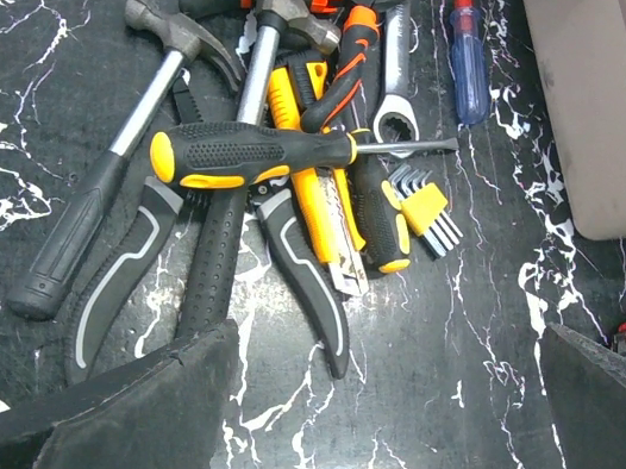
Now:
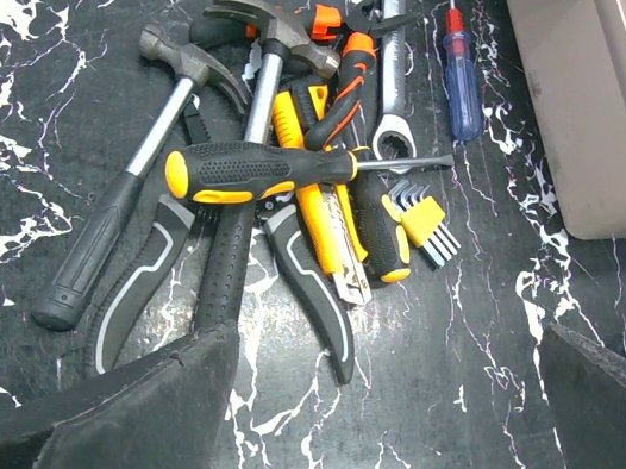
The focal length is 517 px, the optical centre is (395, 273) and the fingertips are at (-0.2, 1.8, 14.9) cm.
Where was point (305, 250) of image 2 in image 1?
[300, 238]
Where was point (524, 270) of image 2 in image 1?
[527, 261]
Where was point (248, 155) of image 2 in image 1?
[239, 137]
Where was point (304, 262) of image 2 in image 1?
[298, 251]
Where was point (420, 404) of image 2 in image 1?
[417, 399]
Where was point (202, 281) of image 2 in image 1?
[191, 270]
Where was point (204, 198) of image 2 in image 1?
[192, 183]
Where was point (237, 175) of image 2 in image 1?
[227, 158]
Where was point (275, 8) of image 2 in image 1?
out of view
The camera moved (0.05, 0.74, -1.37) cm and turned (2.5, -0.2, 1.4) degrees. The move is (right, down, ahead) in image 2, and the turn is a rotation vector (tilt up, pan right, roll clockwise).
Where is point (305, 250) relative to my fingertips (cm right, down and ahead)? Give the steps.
In image 1: (300, 238)
Lens distortion: small
Corrected for the turn = (300, 238) rotated by (-2.5, 0.2, -1.4) degrees = (301, 263)
Disparity in y = 263 − 250 = 13 px
Pixels from centre = 263 − 273 = -10 px
Depth = (focal length × move down − pixels from centre × move ahead) / disparity = (517 × 0.74 − (-10) × (-1.37)) / 13 = (382.58 − 13.7) / 13 = 368.88 / 13 = 28.4 cm
Right of the camera = (x − centre x) × depth / focal length = (305 − 395) × 28.4 / 517 = -4.9 cm
Down from the camera = (y − centre y) × depth / focal length = (250 − 273) × 28.4 / 517 = -1.3 cm
Offset = (right, down, depth) − fingertips = (-4.9, -1.3, 28.4) − (-0.2, 1.8, 14.9) = (-4.7, -3.1, 13.5) cm
Would the fingertips close on that exact spot? no
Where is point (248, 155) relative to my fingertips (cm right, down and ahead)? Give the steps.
In image 1: (239, 137)
Lens distortion: small
Corrected for the turn = (239, 137) rotated by (-2.5, 0.2, -1.4) degrees = (240, 165)
Disparity in y = 165 − 155 = 10 px
Pixels from centre = 165 − 273 = -108 px
Depth = (focal length × move down − pixels from centre × move ahead) / disparity = (517 × 0.74 − (-108) × (-1.37)) / 10 = (382.58 − 147.96) / 10 = 234.62 / 10 = 23.5 cm
Right of the camera = (x − centre x) × depth / focal length = (248 − 395) × 23.5 / 517 = -6.7 cm
Down from the camera = (y − centre y) × depth / focal length = (155 − 273) × 23.5 / 517 = -5.4 cm
Offset = (right, down, depth) − fingertips = (-6.7, -5.4, 23.5) − (-0.2, 1.8, 14.9) = (-6.5, -7.2, 8.6) cm
Would the fingertips close on that exact spot? no
